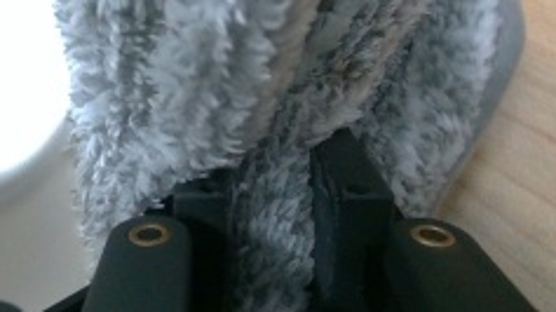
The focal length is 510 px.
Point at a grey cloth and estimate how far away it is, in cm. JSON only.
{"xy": [278, 10], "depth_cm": 7.2}
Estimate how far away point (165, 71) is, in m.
0.079
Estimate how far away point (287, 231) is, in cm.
8.6
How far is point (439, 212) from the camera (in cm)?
13.5
